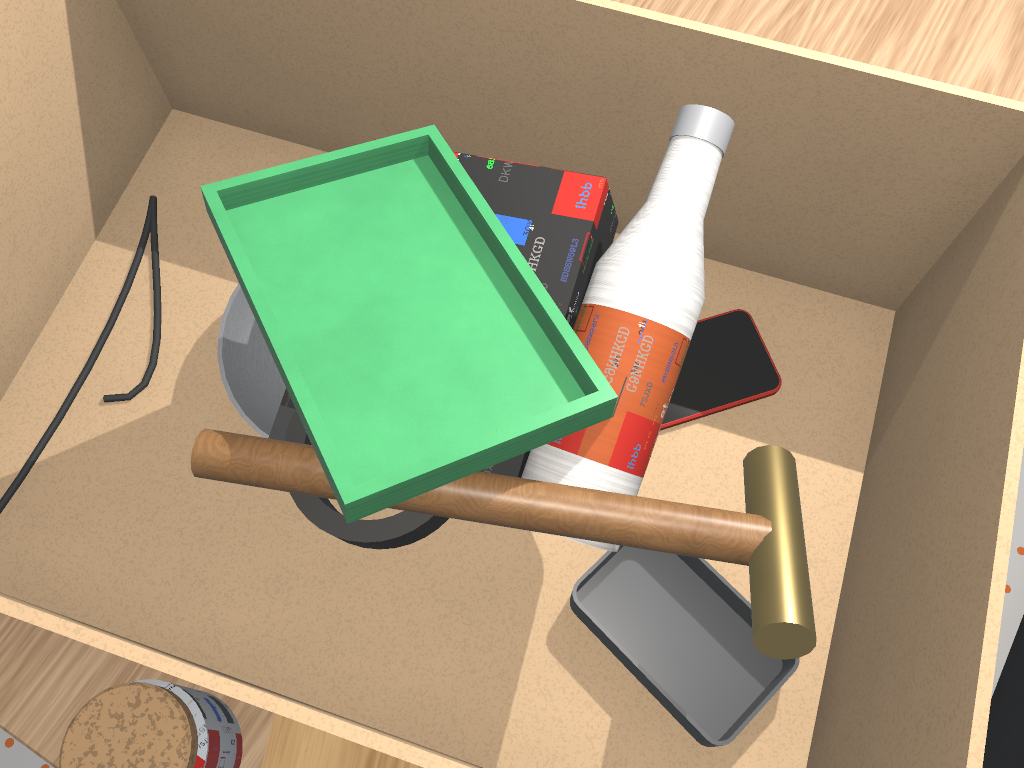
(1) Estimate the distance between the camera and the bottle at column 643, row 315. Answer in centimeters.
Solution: 45.7 centimetres.
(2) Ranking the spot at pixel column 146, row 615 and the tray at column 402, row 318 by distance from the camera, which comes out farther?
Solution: The spot at pixel column 146, row 615.
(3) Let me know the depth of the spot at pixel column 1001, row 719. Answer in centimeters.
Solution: 109.5 centimetres.
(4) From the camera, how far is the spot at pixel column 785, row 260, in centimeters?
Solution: 66.7 centimetres.
